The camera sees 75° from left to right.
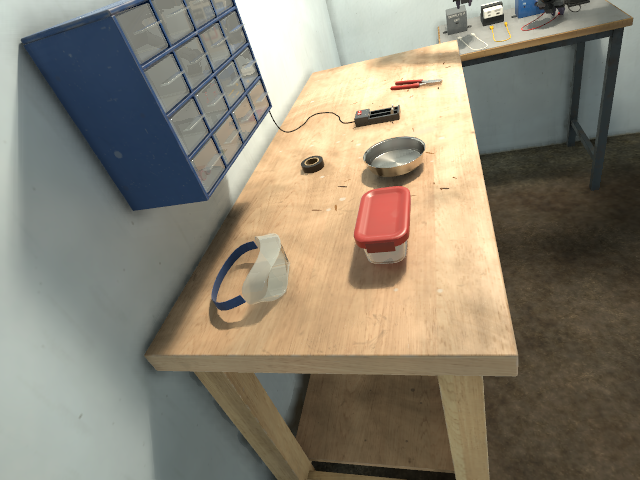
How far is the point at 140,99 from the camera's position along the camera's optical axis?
605 millimetres

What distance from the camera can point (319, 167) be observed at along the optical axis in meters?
1.112

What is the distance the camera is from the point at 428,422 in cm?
115.5

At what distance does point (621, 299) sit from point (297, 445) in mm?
1320

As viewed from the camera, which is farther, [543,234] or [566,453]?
[543,234]

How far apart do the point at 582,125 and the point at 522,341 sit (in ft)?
4.975

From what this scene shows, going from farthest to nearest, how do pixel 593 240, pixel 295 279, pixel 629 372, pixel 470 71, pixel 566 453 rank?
pixel 470 71, pixel 593 240, pixel 629 372, pixel 566 453, pixel 295 279

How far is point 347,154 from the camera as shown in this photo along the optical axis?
45.07 inches

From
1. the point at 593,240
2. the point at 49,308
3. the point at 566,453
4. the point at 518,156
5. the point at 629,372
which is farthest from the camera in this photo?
the point at 518,156

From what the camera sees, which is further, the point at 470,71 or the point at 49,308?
the point at 470,71

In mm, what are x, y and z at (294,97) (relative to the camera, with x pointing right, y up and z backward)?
(-100, 558, -1623)

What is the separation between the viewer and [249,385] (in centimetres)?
89.2

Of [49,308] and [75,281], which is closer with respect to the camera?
[49,308]

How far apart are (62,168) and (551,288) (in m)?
1.726

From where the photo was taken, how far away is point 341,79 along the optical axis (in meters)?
1.672

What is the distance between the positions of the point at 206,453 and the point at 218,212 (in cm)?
54.9

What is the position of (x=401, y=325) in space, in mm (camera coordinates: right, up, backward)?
(127, -133, -644)

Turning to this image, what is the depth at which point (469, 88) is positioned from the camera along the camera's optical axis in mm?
2353

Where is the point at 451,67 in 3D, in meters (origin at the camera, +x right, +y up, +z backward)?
(0.457, 0.600, -1.442)

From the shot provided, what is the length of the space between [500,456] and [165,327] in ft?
3.562

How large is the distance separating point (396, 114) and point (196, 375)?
2.895 feet

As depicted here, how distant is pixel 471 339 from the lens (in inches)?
23.29

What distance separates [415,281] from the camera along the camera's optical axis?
70.8 cm
